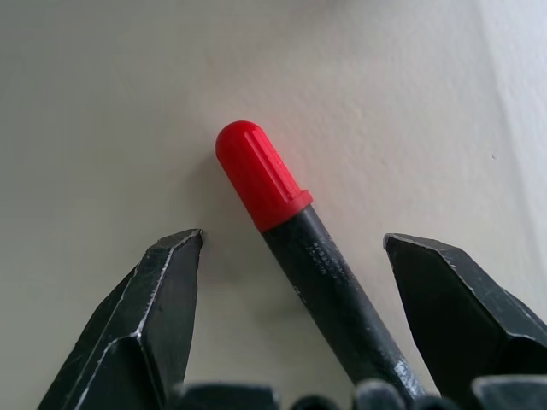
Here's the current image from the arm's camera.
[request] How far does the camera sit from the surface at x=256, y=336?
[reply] 10.5 centimetres
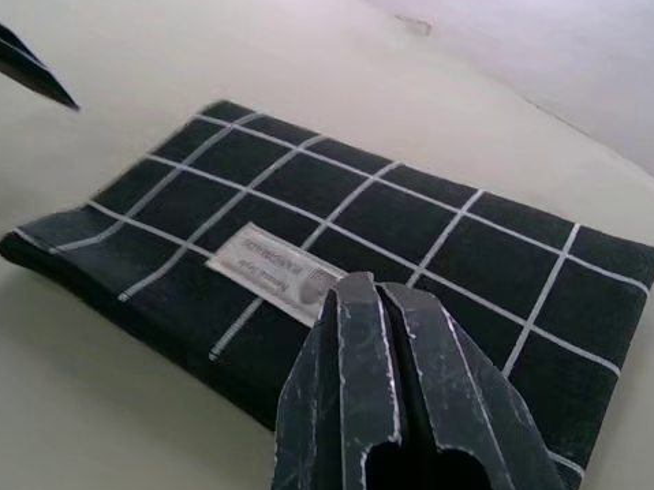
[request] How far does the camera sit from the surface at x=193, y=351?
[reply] 17.1 centimetres
